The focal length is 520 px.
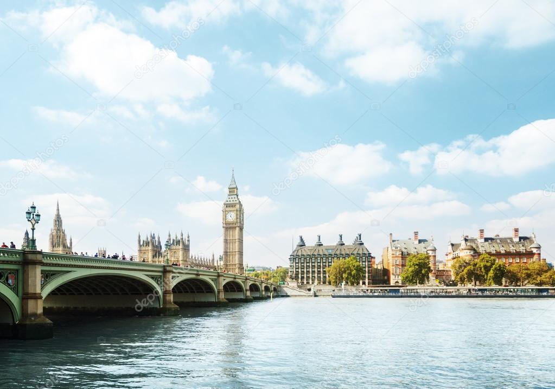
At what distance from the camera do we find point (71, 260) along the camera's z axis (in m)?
39.1

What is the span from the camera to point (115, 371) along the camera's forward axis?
25.5 metres

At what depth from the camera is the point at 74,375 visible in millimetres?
24516

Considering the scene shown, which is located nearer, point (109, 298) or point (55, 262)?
point (55, 262)

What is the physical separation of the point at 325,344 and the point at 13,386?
2027 cm

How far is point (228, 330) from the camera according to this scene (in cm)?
4597

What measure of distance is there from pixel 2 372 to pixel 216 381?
33.4ft

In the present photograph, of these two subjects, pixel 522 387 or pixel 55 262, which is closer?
pixel 522 387

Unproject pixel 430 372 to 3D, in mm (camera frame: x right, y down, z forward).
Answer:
(7520, 8774, 25750)

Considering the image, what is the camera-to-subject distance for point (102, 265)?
43.9 meters

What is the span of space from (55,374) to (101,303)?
38.8 meters

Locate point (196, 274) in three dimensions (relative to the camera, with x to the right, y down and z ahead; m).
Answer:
(-11.15, 11.00, 72.25)

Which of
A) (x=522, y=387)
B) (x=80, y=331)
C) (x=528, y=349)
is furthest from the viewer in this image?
(x=80, y=331)

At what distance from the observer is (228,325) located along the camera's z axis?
50344mm

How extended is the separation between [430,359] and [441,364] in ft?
5.10

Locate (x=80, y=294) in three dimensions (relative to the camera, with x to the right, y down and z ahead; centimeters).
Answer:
(-2337, 1184, 6216)

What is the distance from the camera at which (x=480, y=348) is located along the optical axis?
34156 mm

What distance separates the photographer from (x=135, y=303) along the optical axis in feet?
198

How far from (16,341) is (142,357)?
9340mm

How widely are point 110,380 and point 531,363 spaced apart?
2212 centimetres

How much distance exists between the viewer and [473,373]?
25797 millimetres

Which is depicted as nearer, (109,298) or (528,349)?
(528,349)

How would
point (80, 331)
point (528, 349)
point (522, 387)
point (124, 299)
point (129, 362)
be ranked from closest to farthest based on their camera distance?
point (522, 387)
point (129, 362)
point (528, 349)
point (80, 331)
point (124, 299)
